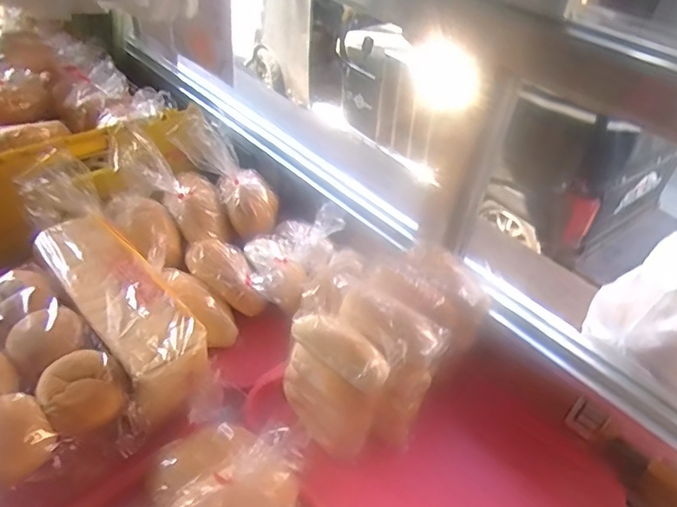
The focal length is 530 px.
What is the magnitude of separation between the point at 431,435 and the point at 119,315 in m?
0.42

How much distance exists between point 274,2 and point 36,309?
6.992ft

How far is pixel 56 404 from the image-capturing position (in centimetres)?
54.9

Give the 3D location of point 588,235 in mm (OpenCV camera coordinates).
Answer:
(876, -62, 1853)

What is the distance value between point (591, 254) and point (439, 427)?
1.48 metres

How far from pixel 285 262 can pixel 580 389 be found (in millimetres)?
420

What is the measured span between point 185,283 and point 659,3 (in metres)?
1.34

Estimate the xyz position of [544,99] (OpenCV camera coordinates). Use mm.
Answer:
(597, -446, 1529)

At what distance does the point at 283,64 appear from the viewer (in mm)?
2601

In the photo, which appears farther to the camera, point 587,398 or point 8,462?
point 587,398

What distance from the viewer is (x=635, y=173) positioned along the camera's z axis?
1.78 meters

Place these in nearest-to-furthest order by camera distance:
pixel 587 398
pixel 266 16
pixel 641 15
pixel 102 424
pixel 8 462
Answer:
pixel 8 462
pixel 102 424
pixel 587 398
pixel 641 15
pixel 266 16

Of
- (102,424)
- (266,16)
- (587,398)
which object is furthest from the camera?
(266,16)

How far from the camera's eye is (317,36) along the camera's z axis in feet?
7.23

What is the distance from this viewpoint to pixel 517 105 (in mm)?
1559

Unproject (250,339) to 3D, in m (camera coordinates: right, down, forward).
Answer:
(-0.131, 0.128, 0.784)

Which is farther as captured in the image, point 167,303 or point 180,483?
point 167,303

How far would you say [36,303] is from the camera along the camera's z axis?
64.4 centimetres

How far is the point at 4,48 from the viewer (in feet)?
3.32

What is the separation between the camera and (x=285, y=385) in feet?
2.26

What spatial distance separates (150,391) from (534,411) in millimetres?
463

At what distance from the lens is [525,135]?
5.234ft

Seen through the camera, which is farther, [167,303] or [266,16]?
[266,16]
